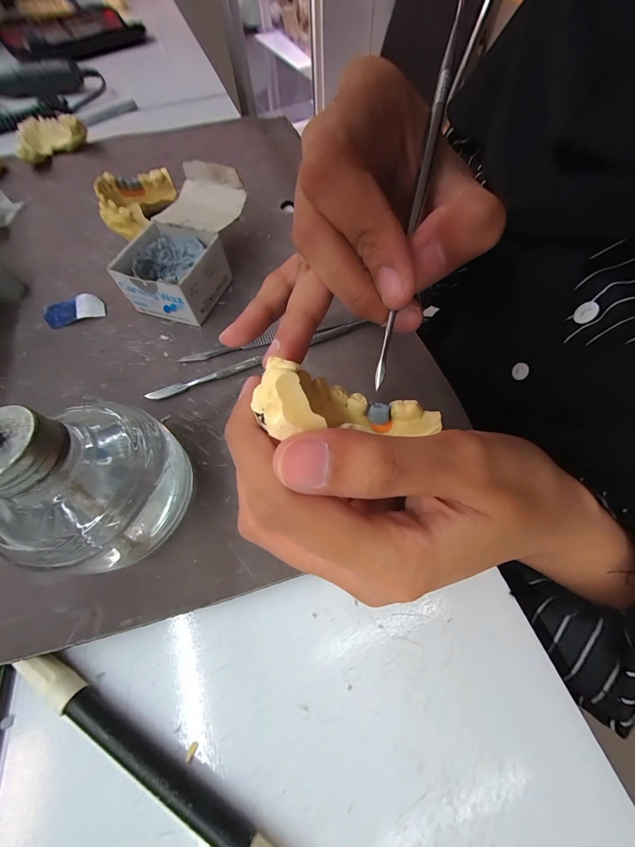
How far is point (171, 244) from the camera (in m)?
0.196
